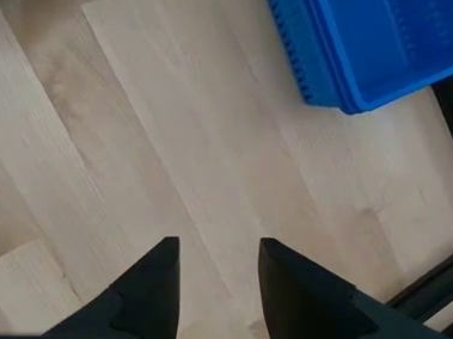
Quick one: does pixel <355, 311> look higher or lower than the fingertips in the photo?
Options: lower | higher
lower
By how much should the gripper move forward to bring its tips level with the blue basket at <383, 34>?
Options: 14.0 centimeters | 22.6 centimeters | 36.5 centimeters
22.6 centimeters
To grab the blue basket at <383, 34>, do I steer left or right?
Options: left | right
right
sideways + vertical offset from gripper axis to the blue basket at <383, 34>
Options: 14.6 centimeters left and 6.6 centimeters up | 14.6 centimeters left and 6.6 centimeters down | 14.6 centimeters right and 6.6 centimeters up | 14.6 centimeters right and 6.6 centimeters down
14.6 centimeters right and 6.6 centimeters up
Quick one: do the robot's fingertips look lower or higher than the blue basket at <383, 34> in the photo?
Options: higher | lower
lower
